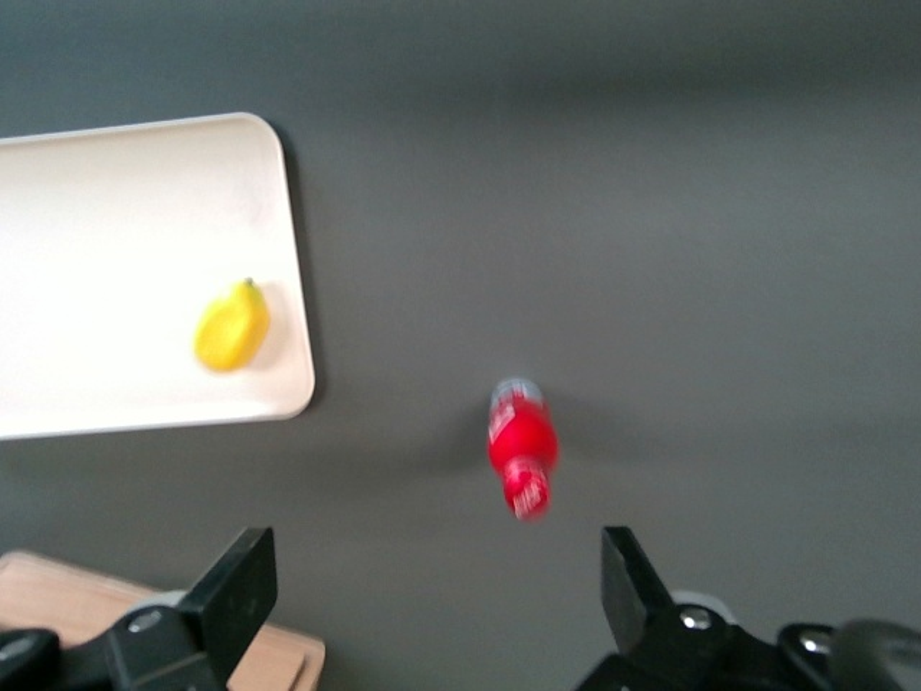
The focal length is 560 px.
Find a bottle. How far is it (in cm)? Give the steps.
Position in the image: (521, 448)
Endpoints: (487, 449), (559, 449)
Size in pixels = 559 - 487 = 72 px
Real size: about 5.3 cm
Depth = focal length * real size / size in pixels = 560 * 5.3 / 72 = 41.2 cm
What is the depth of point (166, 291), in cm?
48.3
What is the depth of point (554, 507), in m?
0.504
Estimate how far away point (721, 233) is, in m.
0.461
